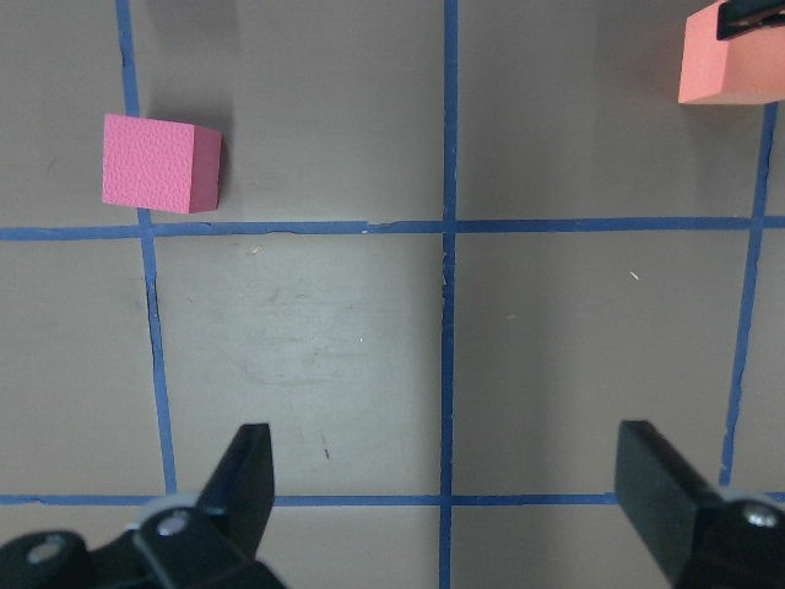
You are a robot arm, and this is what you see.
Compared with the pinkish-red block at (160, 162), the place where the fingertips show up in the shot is lower.
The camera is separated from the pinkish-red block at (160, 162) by 382 mm.
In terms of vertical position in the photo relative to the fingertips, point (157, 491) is further down.
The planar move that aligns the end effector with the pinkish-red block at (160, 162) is 179 mm left and 77 mm up.
